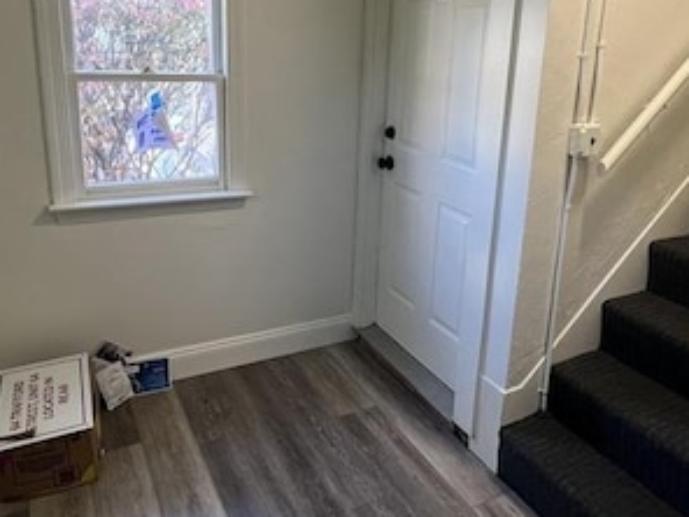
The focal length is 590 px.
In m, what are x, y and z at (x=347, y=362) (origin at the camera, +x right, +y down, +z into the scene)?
(0.03, 0.47, 2.89)

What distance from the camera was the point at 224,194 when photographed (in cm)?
253

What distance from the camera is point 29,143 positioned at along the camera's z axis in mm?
2189

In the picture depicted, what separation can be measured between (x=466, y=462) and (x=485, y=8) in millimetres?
1652

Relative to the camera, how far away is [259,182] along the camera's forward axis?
261 cm

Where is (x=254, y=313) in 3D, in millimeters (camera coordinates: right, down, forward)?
(-398, 231, 2810)

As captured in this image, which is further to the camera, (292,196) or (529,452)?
(292,196)

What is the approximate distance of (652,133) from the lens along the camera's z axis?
1.96m

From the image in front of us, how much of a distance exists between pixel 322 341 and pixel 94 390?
1021mm

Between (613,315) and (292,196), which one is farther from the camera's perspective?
(292,196)

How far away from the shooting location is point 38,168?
7.32 feet

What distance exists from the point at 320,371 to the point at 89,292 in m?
1.04

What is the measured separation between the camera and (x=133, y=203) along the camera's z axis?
240 centimetres

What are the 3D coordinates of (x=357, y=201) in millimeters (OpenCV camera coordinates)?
(73, -292, 2826)

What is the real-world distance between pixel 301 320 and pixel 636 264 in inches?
60.9

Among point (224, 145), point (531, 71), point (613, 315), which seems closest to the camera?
point (531, 71)

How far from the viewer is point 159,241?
2.51 m

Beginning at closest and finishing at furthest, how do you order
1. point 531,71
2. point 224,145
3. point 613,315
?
1. point 531,71
2. point 613,315
3. point 224,145

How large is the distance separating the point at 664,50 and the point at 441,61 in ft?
2.64

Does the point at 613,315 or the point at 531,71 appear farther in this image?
the point at 613,315

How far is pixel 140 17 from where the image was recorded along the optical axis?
2.24 metres

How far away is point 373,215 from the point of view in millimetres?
2821

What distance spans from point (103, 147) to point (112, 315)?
683mm
